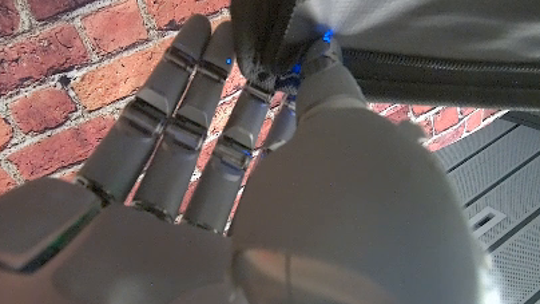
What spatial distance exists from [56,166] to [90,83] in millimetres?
152

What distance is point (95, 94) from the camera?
443 mm

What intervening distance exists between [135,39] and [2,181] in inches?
12.32

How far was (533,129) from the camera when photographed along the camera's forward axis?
205.4 cm

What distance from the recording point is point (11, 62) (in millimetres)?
375

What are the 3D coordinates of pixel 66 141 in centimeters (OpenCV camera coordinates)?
(-34.3, -1.7, 45.1)

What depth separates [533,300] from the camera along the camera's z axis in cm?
128.2

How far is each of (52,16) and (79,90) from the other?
10.1 centimetres

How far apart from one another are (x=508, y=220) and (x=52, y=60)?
1.867m

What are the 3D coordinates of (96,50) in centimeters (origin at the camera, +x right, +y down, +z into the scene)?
(-26.6, -14.4, 42.0)

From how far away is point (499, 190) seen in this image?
1700mm

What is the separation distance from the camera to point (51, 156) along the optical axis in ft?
1.479

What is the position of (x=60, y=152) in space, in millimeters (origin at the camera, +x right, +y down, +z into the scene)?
(-356, 0, 455)

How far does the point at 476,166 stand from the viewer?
185.4 cm

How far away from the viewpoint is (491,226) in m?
1.541

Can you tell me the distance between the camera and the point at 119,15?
16.49 inches

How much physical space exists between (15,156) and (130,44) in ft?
0.829
